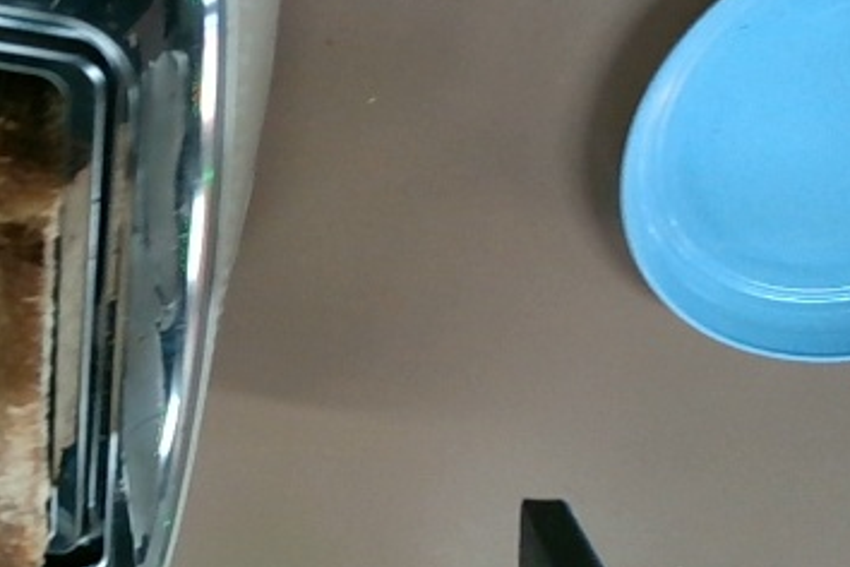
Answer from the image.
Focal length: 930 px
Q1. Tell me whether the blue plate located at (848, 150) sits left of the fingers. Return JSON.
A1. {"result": false}

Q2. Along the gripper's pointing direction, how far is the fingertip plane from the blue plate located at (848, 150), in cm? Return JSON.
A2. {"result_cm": 21.5}

